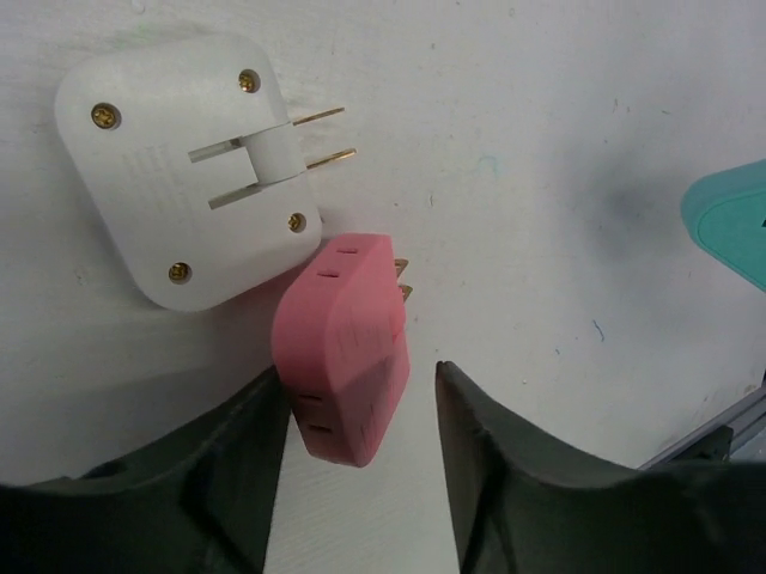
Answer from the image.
Prompt: A person facing toward the camera: which side of the teal rounded triangular plastic socket located at 724,203 is the white plug located at 180,136 on for them, right or left?
A) right
B) left
Response: A) right

Prompt: If the camera's view of one object were obstructed by the other after lining them up, which would be getting obstructed, the teal rounded triangular plastic socket located at 724,203 or the white plug located at 180,136?
A) the teal rounded triangular plastic socket
B) the white plug
Response: A) the teal rounded triangular plastic socket

Prompt: If the arm slides the pink plastic plug located at 339,340 to the right in the image, does that move it toward or away from the white plug located at 180,136?
A) away from
B) toward
Response: A) away from

Prompt: Treating the picture as a map oriented with south at the top, which is further south: the pink plastic plug located at 339,340 or the teal rounded triangular plastic socket located at 724,203?
A) the teal rounded triangular plastic socket
B) the pink plastic plug
Response: A) the teal rounded triangular plastic socket

Prompt: Is `depth(the teal rounded triangular plastic socket located at 724,203) - depth(the white plug located at 180,136)` negative or positive?
A) positive
B) negative
Response: A) positive

Prompt: Should a planner that only sees the left half of the picture be able to grasp the teal rounded triangular plastic socket located at 724,203?
A) no
B) yes
Response: A) no

